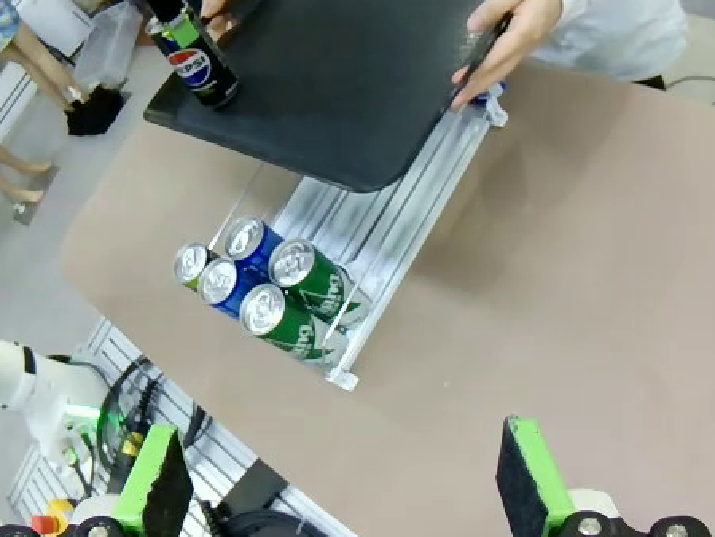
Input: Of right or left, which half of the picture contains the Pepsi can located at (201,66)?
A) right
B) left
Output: B
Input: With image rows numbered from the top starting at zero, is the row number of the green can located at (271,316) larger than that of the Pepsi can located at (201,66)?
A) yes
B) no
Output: A
